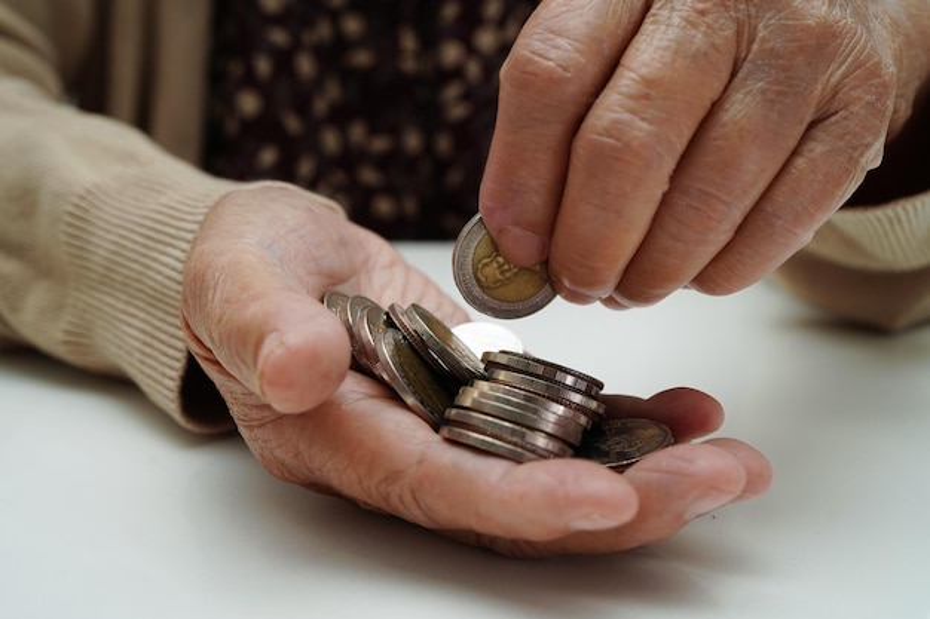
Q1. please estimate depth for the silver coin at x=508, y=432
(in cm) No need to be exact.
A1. 27cm.

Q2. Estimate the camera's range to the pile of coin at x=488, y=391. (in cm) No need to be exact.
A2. 28cm.

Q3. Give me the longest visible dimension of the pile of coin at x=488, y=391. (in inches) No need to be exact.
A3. 3in.

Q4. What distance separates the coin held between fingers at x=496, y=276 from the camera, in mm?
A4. 315mm.

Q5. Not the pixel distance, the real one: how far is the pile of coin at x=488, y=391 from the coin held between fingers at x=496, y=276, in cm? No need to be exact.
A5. 4cm.

